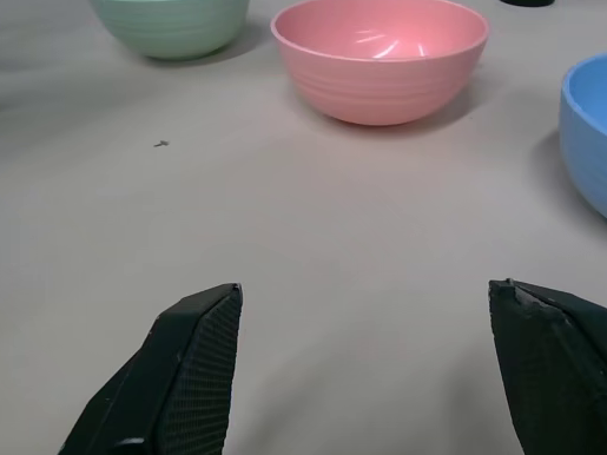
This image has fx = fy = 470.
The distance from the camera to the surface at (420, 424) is 13.6 centimeters.
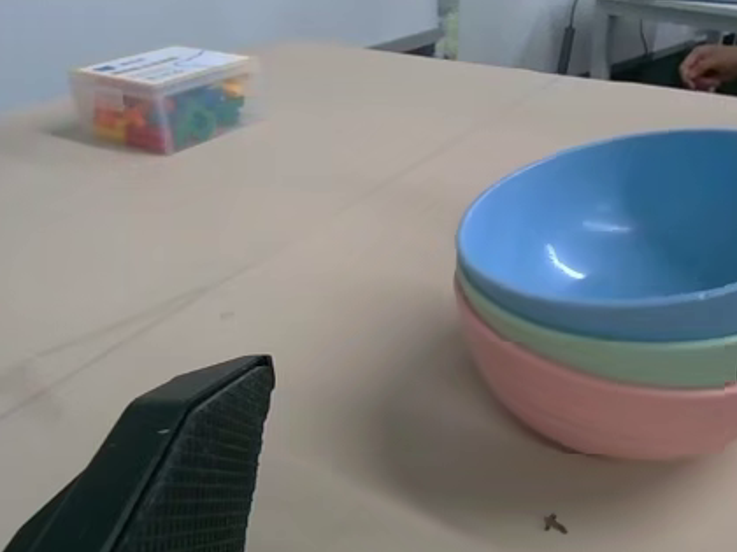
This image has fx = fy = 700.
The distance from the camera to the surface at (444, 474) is 25.0 centimeters.
